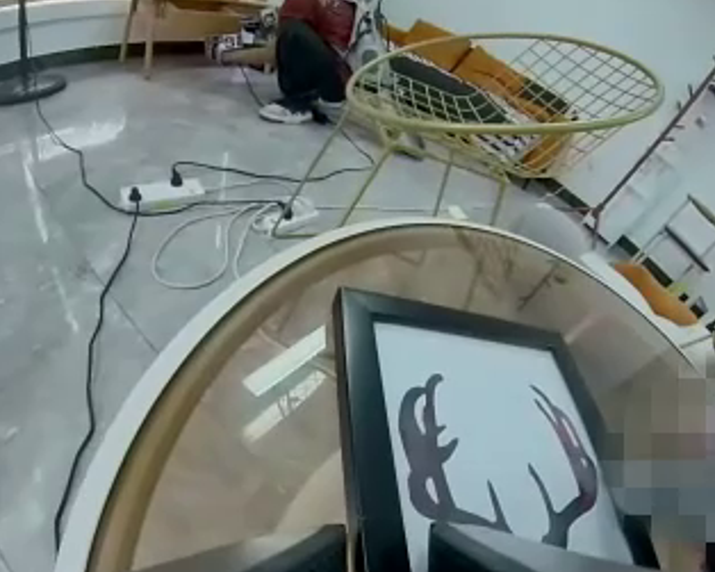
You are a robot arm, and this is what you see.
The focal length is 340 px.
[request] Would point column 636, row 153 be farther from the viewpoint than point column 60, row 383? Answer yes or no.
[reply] Yes.
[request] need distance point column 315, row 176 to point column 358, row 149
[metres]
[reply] 0.42
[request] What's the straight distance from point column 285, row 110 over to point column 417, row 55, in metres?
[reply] 1.55
